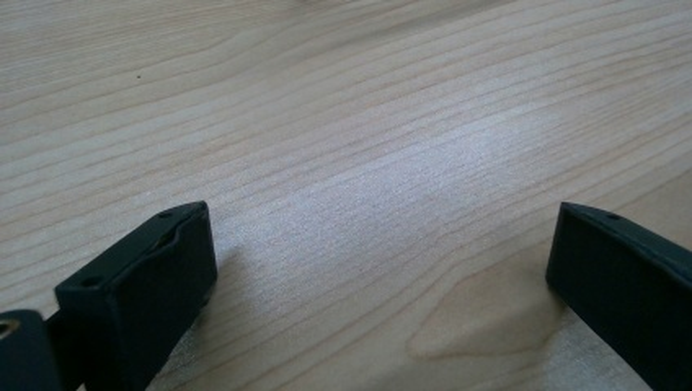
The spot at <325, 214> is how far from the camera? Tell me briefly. Estimated at 107 mm.
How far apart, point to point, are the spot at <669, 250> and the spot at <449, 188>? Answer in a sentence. It comes to 55 mm.
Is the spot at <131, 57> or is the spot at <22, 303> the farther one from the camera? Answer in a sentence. The spot at <131, 57> is deeper.
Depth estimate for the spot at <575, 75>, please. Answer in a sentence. It's about 132 mm away.
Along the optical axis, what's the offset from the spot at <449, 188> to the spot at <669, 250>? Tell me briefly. Roughly -47 mm.
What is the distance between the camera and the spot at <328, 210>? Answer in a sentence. The camera is 107 mm from the spot at <328, 210>.
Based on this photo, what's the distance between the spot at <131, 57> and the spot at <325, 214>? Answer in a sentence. I'd say 101 mm.
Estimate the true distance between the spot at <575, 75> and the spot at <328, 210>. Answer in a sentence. My estimate is 107 mm.
